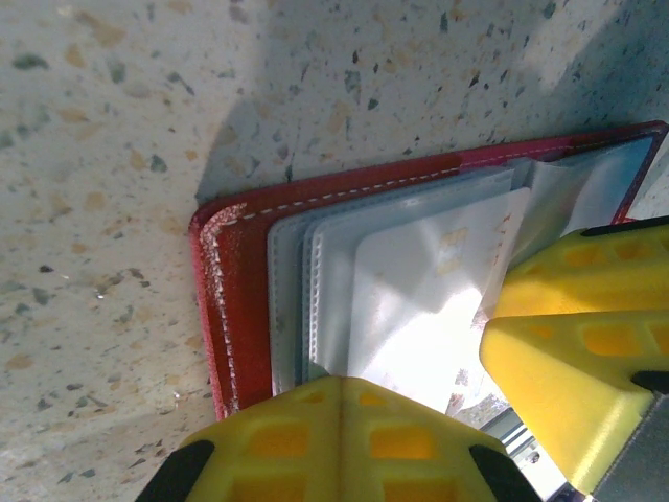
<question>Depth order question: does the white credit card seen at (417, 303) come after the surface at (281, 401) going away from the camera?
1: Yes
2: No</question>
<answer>1</answer>
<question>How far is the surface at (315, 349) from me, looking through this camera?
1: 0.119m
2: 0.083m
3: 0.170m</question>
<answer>2</answer>
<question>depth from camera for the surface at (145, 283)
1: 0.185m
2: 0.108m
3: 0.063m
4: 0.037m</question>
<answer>3</answer>
